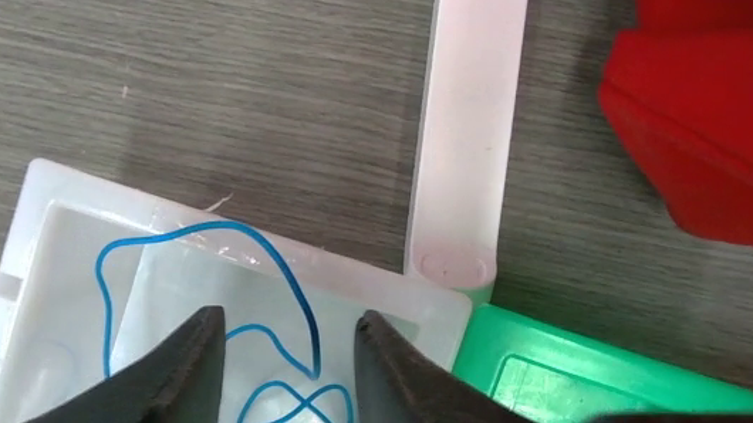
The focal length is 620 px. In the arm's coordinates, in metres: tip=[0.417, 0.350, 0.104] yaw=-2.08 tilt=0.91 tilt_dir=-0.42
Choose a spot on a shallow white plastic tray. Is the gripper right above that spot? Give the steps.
Shallow white plastic tray: at (36, 365)
Going straight down, the gripper lands at: (314, 304)
Error right in the image ~ -0.074 m
Error up in the image ~ -0.014 m
Image right, in the arm's axes = (cos(yaw), sin(yaw)) = (cos(-2.08), sin(-2.08)) = (-0.487, -0.873)
Image up, in the arm's axes = (-sin(yaw), cos(yaw)) = (0.873, -0.487)
Move = error right * image right + error up * image up = -0.074 * (-0.487, -0.873) + (-0.014) * (0.873, -0.487) = (0.024, 0.071) m
New position = tip + move = (0.417, 0.350) + (0.024, 0.071) = (0.441, 0.421) m
Length of the move = sqrt(0.024**2 + 0.071**2) = 0.075 m
Lined up (within 0.02 m)? 0.075 >= 0.02, so no
